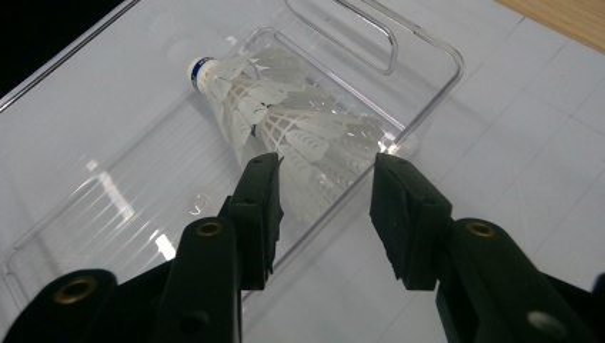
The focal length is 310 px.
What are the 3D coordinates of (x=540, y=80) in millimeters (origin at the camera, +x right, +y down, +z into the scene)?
(153, -58, 197)

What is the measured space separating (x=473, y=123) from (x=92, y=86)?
0.289m

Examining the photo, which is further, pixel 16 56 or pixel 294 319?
pixel 16 56

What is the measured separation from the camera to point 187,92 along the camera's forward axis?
0.773 ft

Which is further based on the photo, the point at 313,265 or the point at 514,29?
the point at 514,29

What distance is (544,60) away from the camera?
7.93 inches

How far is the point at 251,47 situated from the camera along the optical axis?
241mm

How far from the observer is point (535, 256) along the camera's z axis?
164 millimetres

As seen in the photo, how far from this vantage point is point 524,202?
0.572 ft

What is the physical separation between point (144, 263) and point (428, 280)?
178 millimetres

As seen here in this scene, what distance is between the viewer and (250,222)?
7.5 centimetres

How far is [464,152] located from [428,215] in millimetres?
137

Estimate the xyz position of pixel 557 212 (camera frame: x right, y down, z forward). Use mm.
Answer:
(141, 23, 170)

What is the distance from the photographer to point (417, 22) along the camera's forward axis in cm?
22.8

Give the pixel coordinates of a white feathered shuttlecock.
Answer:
(286, 119)

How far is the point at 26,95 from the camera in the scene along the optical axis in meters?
0.261

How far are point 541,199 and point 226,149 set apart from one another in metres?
0.194

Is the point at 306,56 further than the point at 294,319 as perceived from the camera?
Yes
